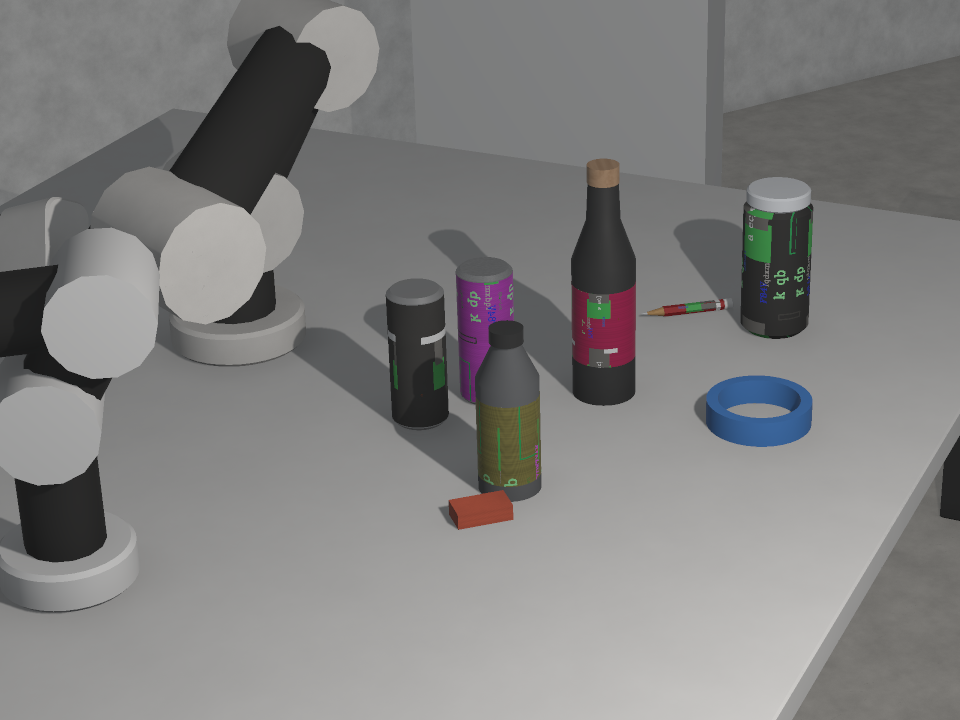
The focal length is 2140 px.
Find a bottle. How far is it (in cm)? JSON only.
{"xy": [603, 295], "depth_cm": 196.3}
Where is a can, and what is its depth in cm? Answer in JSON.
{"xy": [417, 353], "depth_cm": 194.0}
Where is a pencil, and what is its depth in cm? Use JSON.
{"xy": [692, 308], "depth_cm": 218.7}
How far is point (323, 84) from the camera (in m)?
2.044
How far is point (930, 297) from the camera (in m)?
2.212
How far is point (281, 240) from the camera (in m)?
2.091
